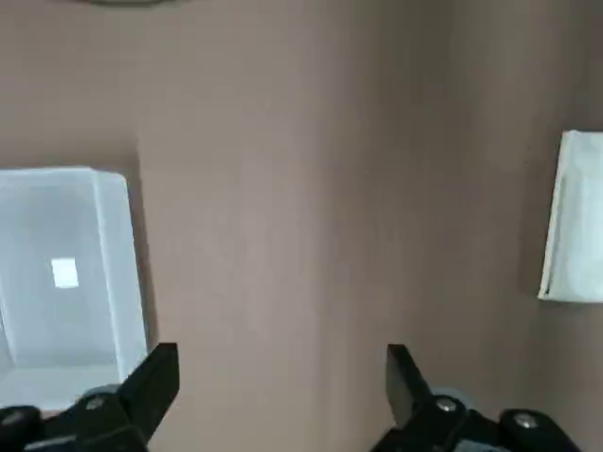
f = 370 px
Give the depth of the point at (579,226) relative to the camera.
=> 55.6 cm
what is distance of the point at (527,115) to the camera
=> 54.0 cm
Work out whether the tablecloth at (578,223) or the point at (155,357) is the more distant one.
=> the tablecloth at (578,223)
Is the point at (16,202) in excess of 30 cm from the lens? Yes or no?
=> yes
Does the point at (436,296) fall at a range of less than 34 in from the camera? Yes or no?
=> yes
